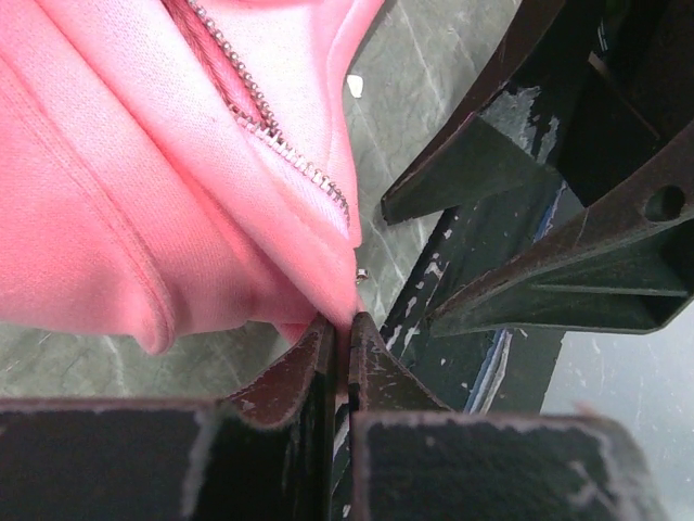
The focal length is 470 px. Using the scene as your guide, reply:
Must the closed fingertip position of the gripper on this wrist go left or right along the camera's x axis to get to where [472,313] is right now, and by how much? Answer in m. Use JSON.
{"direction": "right", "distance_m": 0.039}

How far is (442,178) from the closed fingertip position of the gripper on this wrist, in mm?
67

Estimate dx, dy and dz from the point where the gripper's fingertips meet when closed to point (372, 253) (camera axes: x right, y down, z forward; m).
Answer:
(0.011, -0.021, 0.053)

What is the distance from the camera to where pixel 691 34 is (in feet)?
0.391

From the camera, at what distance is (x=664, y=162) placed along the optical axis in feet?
0.360

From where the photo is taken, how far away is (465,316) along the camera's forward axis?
0.148m

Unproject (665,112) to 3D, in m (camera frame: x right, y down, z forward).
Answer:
(0.096, -0.044, 0.135)

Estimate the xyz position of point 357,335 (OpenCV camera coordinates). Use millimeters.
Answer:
(3, 19, 116)

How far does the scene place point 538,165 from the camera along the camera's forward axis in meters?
0.188

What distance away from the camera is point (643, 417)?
0.338 metres

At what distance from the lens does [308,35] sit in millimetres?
149

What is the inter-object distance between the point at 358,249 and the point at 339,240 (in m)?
0.068

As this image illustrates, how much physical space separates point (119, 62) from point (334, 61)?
0.258 feet

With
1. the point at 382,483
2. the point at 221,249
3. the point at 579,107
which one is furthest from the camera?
the point at 579,107

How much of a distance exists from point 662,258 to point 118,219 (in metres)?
0.153

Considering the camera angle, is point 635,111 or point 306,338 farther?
point 635,111

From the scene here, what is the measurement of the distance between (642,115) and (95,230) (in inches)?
6.28

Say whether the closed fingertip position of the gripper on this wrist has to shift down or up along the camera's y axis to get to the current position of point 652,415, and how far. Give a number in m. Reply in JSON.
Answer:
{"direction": "down", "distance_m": 0.101}

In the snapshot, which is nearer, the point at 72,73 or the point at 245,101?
the point at 72,73

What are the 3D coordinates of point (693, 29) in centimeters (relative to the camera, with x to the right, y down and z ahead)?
(9.1, -6.1, 11.8)

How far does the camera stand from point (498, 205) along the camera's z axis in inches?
9.99

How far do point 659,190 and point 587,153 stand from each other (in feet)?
0.223

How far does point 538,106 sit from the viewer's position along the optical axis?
6.40 inches

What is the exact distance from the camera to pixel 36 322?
0.386 feet

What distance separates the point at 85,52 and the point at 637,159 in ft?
0.523

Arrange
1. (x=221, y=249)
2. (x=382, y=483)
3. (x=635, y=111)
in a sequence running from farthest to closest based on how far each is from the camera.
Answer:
1. (x=635, y=111)
2. (x=221, y=249)
3. (x=382, y=483)

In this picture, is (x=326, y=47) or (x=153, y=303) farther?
(x=326, y=47)
